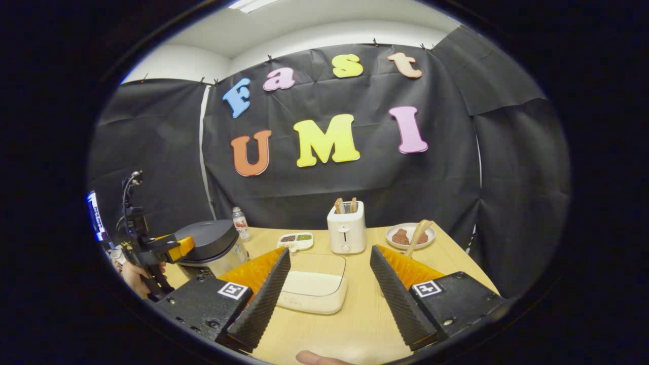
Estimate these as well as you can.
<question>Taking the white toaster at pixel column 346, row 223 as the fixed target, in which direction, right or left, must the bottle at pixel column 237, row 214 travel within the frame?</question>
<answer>Right</answer>
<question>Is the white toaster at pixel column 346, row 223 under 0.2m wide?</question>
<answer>Yes</answer>
